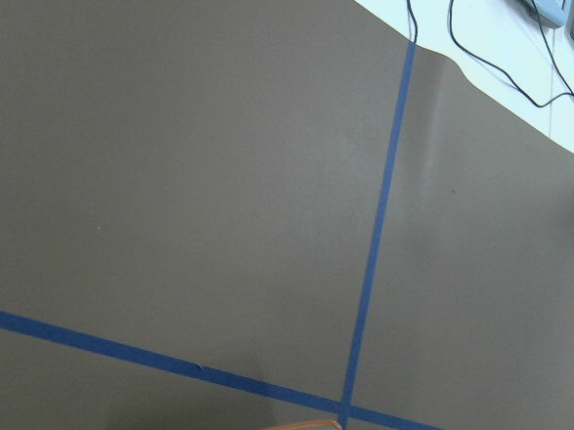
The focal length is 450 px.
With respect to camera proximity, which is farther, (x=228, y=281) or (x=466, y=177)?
(x=466, y=177)

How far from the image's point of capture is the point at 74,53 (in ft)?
1.106

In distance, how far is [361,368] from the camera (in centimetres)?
40.1

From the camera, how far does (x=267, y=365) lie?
1.182 feet

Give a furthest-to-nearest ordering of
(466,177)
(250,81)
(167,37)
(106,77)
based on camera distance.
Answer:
(466,177) > (250,81) > (167,37) > (106,77)

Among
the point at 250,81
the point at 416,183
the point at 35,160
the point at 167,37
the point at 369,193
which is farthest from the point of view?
the point at 416,183

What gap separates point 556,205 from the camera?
0.591 metres

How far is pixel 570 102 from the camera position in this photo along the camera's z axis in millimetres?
871

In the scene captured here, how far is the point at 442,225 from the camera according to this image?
0.484m

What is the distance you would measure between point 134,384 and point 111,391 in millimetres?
15

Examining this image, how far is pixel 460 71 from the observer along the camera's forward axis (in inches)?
21.40

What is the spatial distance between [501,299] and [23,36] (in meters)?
0.513

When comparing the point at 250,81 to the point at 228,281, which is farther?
the point at 250,81

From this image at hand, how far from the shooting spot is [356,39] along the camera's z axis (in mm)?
478

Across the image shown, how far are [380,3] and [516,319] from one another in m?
0.474

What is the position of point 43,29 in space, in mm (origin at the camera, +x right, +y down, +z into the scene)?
(-176, -134, 330)

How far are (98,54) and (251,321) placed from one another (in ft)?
0.777

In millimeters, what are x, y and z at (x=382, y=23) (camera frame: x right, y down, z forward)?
(105, -210, 502)

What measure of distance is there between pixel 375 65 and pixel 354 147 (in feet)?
0.335

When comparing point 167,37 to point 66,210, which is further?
point 167,37

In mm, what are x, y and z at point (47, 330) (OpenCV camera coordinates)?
(-156, 75, 294)

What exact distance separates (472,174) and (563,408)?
0.290 m

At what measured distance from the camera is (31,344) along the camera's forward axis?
0.288 m
